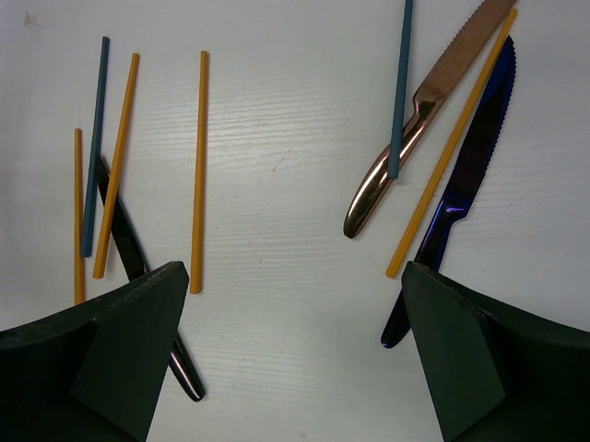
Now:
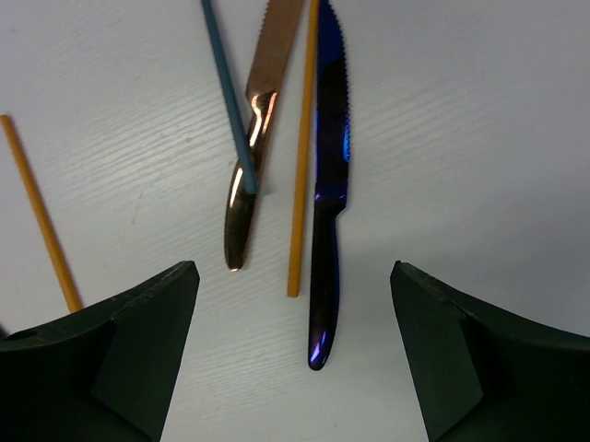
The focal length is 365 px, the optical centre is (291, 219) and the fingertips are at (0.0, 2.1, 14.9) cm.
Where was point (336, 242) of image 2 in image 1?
[445, 243]
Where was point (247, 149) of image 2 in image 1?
[400, 140]
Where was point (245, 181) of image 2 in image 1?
[388, 167]
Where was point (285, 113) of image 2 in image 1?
[441, 123]
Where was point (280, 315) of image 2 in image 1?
[373, 289]
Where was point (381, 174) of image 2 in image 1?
[505, 200]
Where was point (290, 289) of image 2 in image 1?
[390, 270]
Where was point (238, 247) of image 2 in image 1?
[357, 219]
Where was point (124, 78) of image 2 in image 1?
[314, 53]
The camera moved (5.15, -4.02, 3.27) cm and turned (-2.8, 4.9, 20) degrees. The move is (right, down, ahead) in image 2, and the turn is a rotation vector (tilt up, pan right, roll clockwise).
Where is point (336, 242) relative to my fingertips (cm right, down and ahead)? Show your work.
Same point in image 1: (445, 243)
Lens distortion: small
With the camera's turn undone = (445, 243) rotated by (2.8, -4.9, -20) degrees = (406, 178)
Parallax in x = 406 - 336 = 70 px
Pixels from centre = 406 - 291 = 115 px
Depth = (focal length * move right - pixels from centre * move ahead) / parallax = (365 * 5.15 - 115 * 3.27) / 70 = (1879.75 - 376.05) / 70 = 1503.7 / 70 = 21.5 cm
Right of the camera = (x - centre x) * depth / focal length = (336 - 291) * 21.5 / 365 = 2.7 cm
Down from the camera = (y - centre y) * depth / focal length = (242 - 219) * 21.5 / 365 = 1.4 cm
From the fingertips = (right, down, depth) - fingertips = (2.7, 1.4, 21.5) - (0.0, 2.1, 14.9) = (2.7, -0.7, 6.6) cm
Would the fingertips close on that exact spot? no
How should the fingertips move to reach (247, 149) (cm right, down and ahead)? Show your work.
Same point in image 1: (400, 140)
Lens distortion: small
With the camera's turn undone = (400, 140) rotated by (2.8, -4.9, -20) degrees = (332, 96)
Parallax in x = 332 - 247 = 85 px
Pixels from centre = 332 - 291 = 41 px
Depth = (focal length * move right - pixels from centre * move ahead) / parallax = (365 * 5.15 - 41 * 3.27) / 85 = (1879.75 - 134.07) / 85 = 1745.68 / 85 = 20.5 cm
Right of the camera = (x - centre x) * depth / focal length = (247 - 291) * 20.5 / 365 = -2.5 cm
Down from the camera = (y - centre y) * depth / focal length = (149 - 219) * 20.5 / 365 = -3.9 cm
From the fingertips = (right, down, depth) - fingertips = (-2.5, -3.9, 20.5) - (0.0, 2.1, 14.9) = (-2.5, -6.0, 5.6) cm
Would the fingertips close on that exact spot? no
